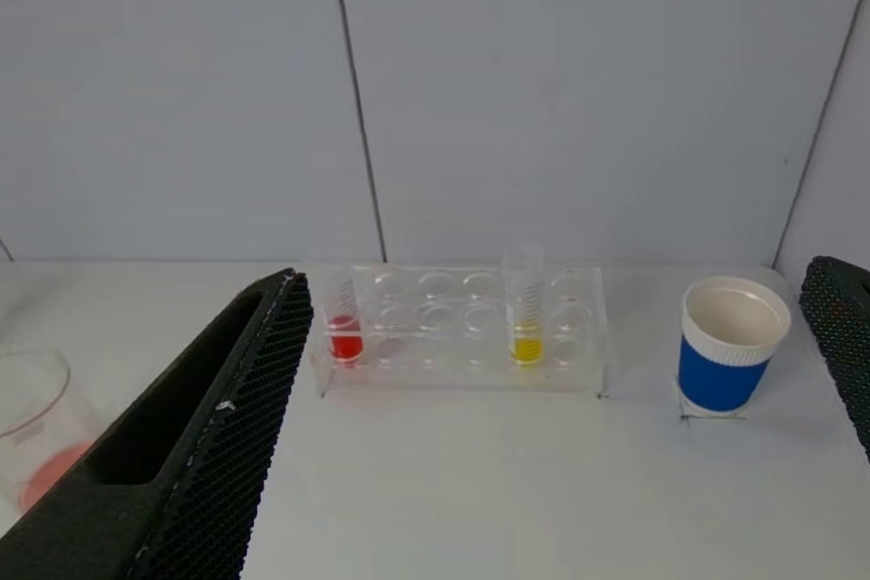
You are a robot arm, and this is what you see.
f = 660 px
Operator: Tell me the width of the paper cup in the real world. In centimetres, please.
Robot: about 6.4 cm
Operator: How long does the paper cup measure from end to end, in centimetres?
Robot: about 10.3 cm
